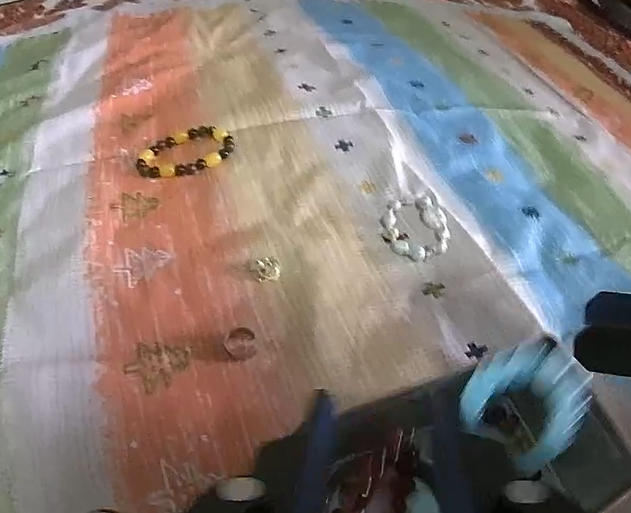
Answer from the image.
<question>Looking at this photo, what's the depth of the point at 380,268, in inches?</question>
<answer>13.1</answer>
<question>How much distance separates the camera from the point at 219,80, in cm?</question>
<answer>50.4</answer>
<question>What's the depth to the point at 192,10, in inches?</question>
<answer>25.8</answer>
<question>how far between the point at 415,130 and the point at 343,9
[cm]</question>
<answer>39.3</answer>
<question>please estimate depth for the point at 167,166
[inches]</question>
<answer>15.5</answer>
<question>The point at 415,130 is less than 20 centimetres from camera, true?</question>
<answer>No</answer>
